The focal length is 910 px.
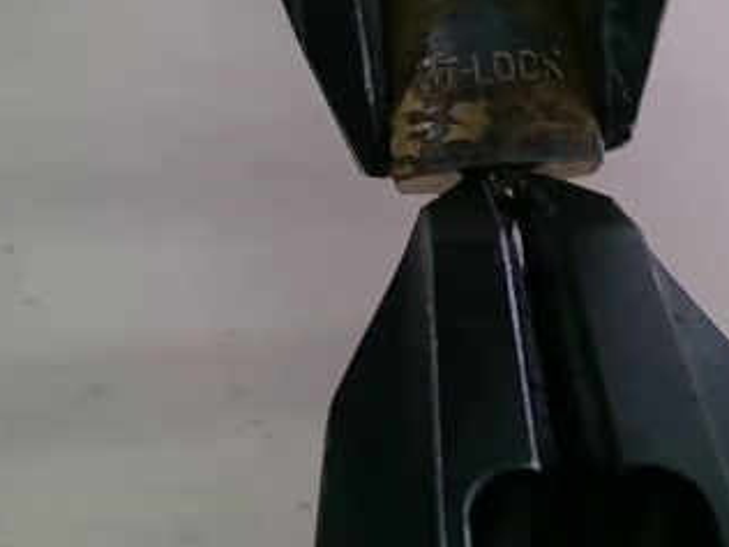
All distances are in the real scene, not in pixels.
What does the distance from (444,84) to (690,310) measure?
38 mm

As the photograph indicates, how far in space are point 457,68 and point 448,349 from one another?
0.039 metres

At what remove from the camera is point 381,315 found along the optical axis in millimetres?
74

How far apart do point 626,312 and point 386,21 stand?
48 millimetres

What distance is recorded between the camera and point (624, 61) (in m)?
0.093

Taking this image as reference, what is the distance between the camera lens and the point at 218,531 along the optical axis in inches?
6.09

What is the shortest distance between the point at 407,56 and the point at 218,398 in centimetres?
8.5

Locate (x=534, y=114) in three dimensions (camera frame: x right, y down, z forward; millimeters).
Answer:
(18, -17, 94)

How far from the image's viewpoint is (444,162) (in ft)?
0.308

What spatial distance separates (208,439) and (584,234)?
4.01 inches

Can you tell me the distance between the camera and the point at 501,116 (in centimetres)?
9.4

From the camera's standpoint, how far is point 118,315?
0.164 metres

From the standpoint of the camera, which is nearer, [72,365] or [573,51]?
[573,51]

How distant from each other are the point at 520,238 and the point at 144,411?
9.9 cm

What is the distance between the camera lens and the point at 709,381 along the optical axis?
0.211 ft

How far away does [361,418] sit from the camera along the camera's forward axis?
0.219ft

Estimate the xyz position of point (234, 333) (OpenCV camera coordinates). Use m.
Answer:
(-0.023, 0.010, 0.166)

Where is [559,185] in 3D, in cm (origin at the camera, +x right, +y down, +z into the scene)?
(1.8, -0.8, 8.3)

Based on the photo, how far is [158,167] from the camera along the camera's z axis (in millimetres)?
170
